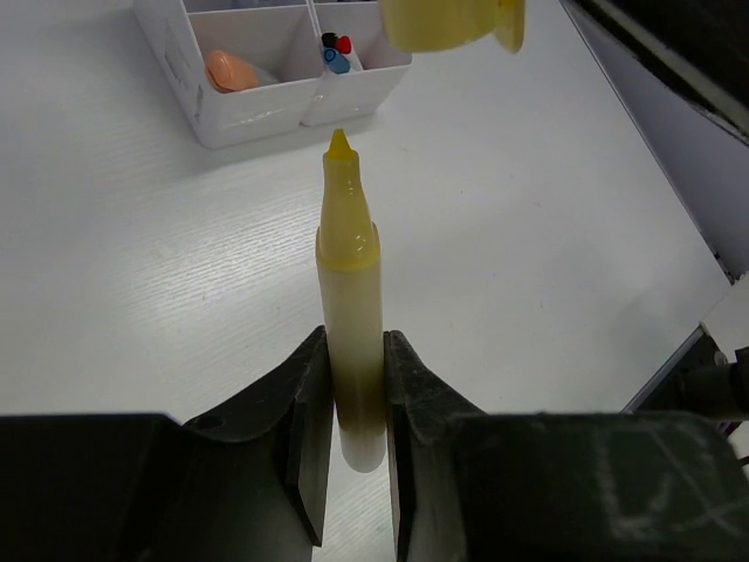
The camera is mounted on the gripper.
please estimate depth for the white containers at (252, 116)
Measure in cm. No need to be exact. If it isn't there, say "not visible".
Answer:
35 centimetres.
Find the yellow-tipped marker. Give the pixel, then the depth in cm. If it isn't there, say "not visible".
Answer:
(348, 234), 9 centimetres
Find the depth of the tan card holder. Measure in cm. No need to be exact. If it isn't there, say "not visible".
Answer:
not visible
